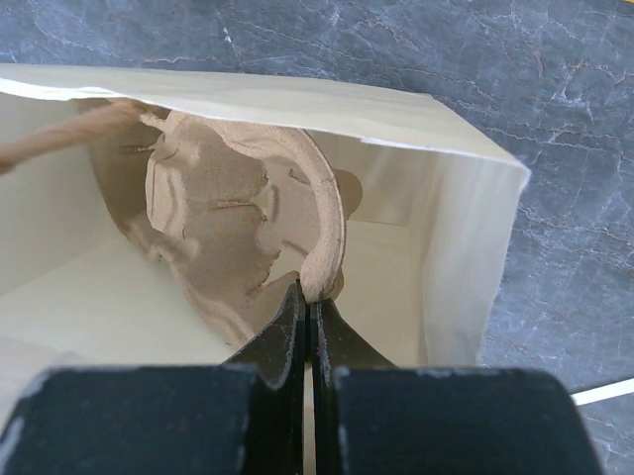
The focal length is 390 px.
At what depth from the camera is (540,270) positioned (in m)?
0.330

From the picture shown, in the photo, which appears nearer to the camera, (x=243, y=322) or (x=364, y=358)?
(x=364, y=358)

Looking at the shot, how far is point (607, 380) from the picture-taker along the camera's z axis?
0.347 m

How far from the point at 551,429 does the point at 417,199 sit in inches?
11.77

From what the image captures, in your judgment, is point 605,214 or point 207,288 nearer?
point 207,288

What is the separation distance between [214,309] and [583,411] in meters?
0.373

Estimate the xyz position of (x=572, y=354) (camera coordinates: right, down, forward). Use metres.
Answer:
(0.232, 0.105, 0.346)

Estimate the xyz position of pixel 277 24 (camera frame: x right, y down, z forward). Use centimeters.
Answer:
(-3.0, -17.4, 31.2)

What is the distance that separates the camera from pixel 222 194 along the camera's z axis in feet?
0.595

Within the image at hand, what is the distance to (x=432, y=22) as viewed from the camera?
0.956 ft

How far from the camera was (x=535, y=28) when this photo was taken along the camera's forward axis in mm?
280

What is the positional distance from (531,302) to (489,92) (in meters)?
0.183

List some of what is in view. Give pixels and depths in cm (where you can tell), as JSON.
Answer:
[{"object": "bag", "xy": [466, 247]}, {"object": "pulp cup carrier", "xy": [238, 208], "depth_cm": 18.9}]

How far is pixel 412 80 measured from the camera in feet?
1.002

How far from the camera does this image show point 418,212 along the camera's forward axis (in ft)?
1.044

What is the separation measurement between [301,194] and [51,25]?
1.128ft

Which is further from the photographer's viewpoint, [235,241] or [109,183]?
[109,183]

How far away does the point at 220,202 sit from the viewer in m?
0.183
